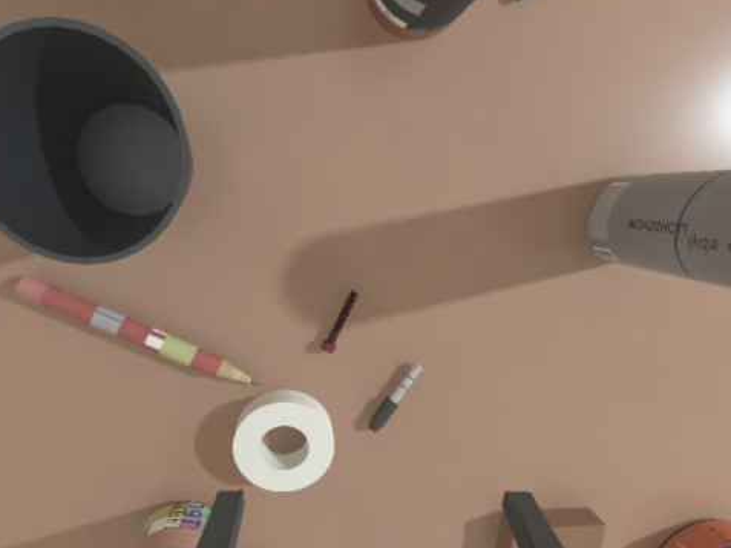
Tell me the gap between the fingertips and the marker at 127,329. No need to be exact.
202 millimetres
left/right + up/down from the gripper's centerline to the can at 714,228
No need to be exact.
right by 151 millimetres / up by 43 millimetres
how do i move the hand so it points straight at the cup at 68,141, left/right and up/down
No need to be exact.
left by 149 millimetres / up by 71 millimetres
Could you tell me how far to the left or right the spot at 284,519 is from the fingers? No need to be exact.
left by 45 millimetres
Does the roll of tape at 276,464 appear on the left or right relative to the tool tip?
left
Is the bolt at 339,323 within 20 millimetres of the gripper's line of approach?
nope
Straight-line distance, gripper fingertips to the plug at 393,400? No need to be exact.
184 millimetres
The spot at 475,58: left or right of the hand?
right
